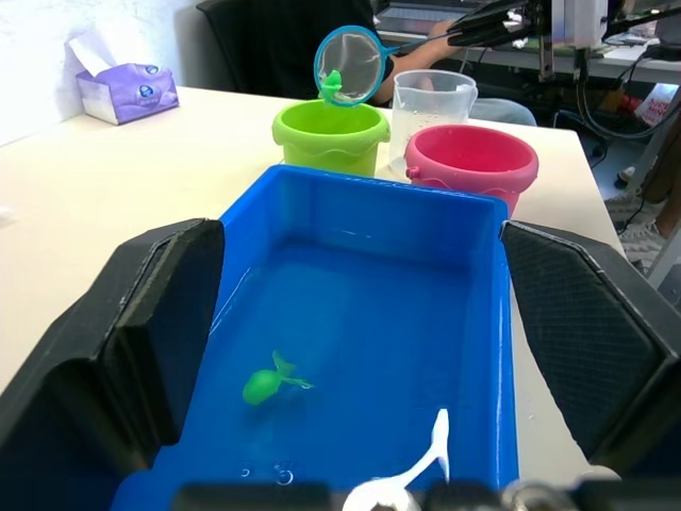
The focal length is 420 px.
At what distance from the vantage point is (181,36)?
85.7 centimetres

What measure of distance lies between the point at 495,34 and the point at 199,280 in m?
0.43

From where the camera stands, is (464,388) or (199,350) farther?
(464,388)

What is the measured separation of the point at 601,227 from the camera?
1.386ft

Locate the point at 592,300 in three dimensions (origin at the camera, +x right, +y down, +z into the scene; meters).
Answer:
(0.041, 0.007, 0.066)

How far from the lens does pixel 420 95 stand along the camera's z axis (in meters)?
0.44

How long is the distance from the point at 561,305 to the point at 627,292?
0.01 meters

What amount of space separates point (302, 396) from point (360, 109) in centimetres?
31.0

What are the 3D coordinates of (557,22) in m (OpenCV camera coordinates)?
(0.177, -0.188, 0.330)

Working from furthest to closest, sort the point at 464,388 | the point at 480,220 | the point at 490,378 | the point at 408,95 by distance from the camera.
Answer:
the point at 408,95 > the point at 480,220 > the point at 464,388 > the point at 490,378

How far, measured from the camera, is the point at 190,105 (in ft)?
2.41

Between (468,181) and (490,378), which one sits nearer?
(490,378)

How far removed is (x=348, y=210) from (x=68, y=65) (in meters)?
0.62

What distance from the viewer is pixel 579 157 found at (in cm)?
55.0

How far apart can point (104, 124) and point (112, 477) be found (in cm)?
72.9

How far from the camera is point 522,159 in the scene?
366mm

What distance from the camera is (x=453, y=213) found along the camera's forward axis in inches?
12.67

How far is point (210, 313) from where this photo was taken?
0.280 feet

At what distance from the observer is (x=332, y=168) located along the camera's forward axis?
0.39m

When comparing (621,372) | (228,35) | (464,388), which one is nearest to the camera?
(621,372)

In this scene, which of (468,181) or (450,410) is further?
(468,181)

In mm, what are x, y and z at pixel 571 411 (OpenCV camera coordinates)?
(41, 27, 71)

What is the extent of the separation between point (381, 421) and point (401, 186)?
17.2cm
